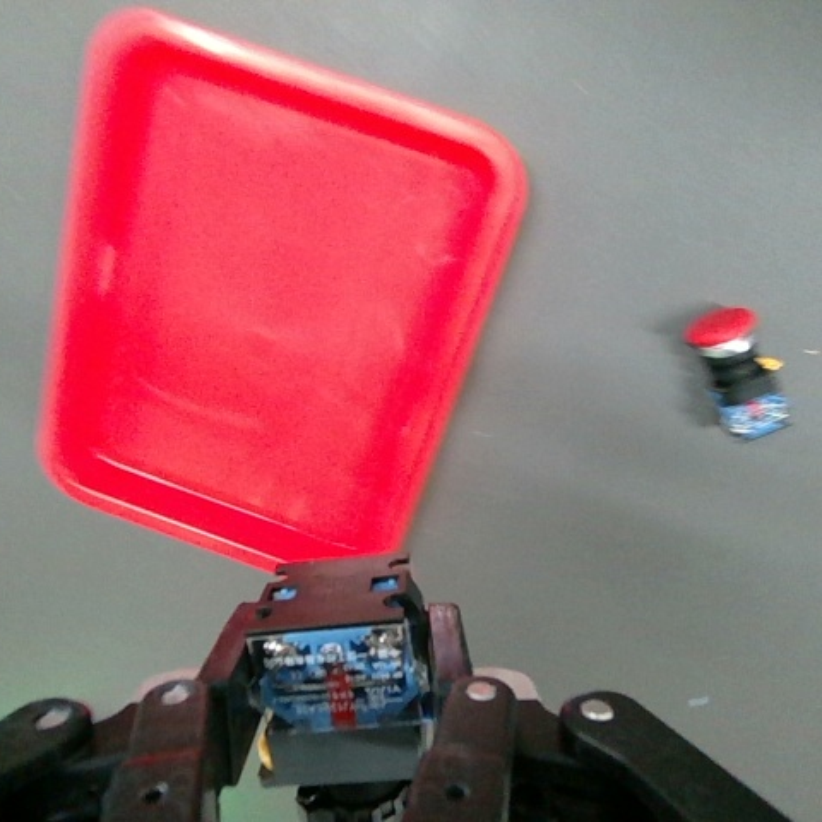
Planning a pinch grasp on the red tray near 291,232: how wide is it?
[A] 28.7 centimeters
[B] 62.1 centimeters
A
